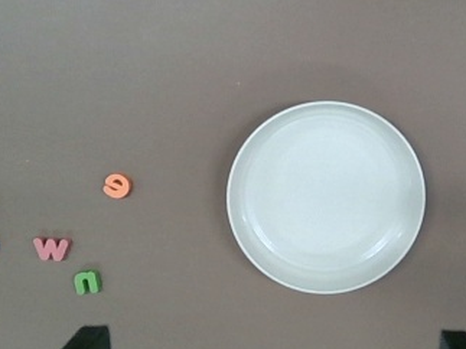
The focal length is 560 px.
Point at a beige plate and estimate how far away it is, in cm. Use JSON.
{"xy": [326, 198], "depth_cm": 57.7}
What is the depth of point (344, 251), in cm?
58.6
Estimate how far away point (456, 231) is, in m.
0.589
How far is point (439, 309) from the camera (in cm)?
60.1
